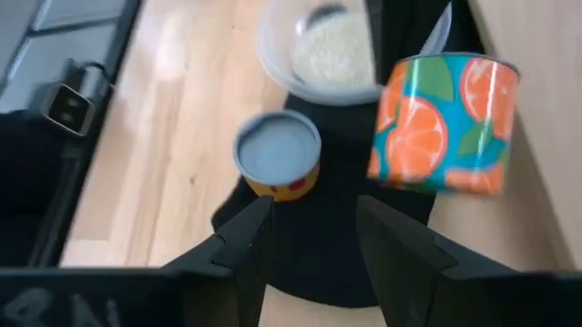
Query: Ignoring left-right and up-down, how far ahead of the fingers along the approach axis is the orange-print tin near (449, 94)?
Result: Around 3.5 centimeters to go.
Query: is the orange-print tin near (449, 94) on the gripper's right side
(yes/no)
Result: yes
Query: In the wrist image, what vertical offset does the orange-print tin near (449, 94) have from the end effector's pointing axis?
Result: Target offset 3.9 centimeters up.
